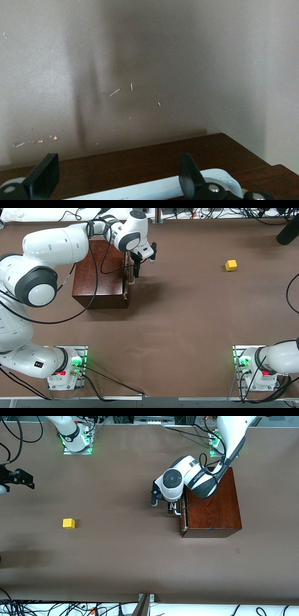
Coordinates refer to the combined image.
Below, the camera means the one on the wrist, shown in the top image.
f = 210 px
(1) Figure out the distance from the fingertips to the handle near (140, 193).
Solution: 3.0 cm
